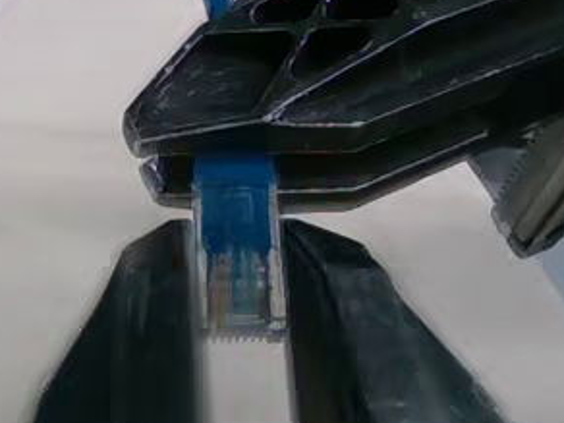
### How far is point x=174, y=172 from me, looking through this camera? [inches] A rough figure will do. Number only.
4

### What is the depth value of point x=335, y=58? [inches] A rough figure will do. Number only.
4

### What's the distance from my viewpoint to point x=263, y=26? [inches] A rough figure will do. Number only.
4

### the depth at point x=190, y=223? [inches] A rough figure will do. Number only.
3

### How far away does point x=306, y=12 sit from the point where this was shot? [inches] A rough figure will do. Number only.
4

